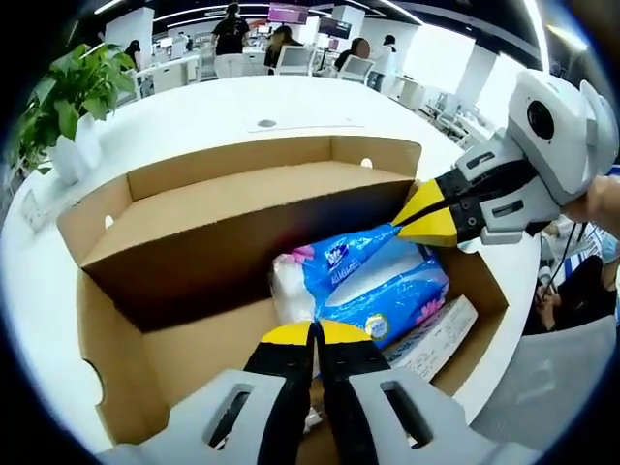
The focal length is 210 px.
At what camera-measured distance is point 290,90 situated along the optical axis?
56.8 centimetres

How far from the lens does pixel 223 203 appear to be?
133mm

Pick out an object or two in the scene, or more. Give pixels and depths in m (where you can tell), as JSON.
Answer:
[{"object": "flat white carton", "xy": [436, 341], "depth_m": 0.111}, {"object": "open brown cardboard shoe box", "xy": [116, 339]}, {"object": "potted plant", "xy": [73, 92]}, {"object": "white table", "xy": [291, 102], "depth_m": 0.483}]

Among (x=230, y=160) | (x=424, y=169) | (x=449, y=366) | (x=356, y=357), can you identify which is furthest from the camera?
(x=424, y=169)

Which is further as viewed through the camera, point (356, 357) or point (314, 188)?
point (314, 188)

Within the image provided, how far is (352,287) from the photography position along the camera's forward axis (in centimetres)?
13.4

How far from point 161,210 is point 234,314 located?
10.9cm

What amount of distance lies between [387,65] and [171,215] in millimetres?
3874

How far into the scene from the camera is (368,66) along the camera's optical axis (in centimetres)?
216.9

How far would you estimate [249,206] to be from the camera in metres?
0.122

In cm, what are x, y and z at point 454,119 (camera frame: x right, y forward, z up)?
(236.9, 255.2, 192.0)

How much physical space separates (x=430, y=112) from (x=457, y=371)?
4.778 m

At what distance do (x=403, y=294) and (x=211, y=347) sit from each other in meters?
0.158

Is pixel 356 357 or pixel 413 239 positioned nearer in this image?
pixel 356 357

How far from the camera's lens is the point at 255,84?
1.900 ft

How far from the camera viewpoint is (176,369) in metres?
0.111

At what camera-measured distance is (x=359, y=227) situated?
185 millimetres

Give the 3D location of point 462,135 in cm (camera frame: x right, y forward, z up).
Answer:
(242.2, 250.4, 159.9)
